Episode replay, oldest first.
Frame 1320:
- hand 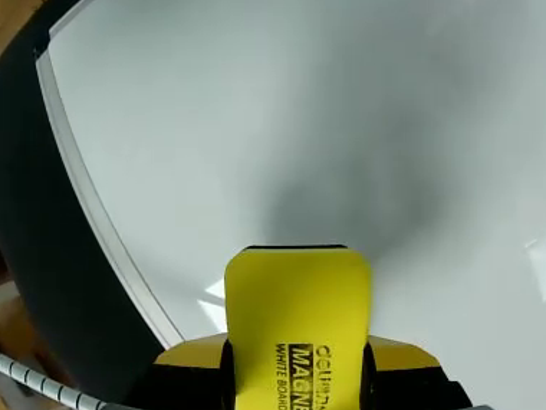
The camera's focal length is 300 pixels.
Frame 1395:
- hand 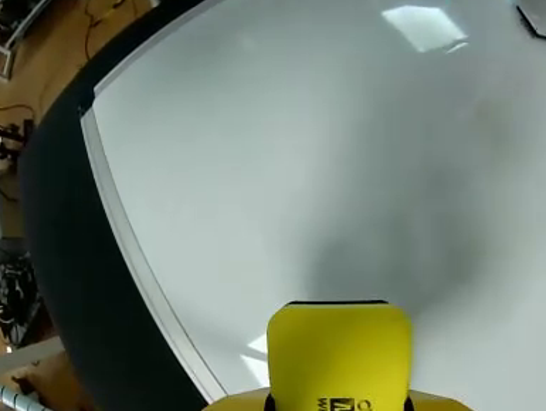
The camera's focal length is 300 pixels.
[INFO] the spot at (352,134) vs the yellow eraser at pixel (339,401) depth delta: 95 mm.
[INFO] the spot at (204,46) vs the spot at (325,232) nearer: The spot at (325,232).
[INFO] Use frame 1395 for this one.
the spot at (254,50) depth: 198 mm.
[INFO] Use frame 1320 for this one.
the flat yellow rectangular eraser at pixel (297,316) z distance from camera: 89 mm.
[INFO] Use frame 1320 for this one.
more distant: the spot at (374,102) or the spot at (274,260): The spot at (374,102).
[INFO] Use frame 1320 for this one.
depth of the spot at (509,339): 155 mm.
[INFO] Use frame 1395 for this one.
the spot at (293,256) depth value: 168 mm.
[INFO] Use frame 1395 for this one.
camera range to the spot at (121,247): 199 mm.
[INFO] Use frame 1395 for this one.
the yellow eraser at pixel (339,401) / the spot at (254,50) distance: 215 mm.
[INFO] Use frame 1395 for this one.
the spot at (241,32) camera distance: 205 mm.
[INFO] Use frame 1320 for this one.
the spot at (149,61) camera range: 175 mm.
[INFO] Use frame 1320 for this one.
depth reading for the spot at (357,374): 85 mm.
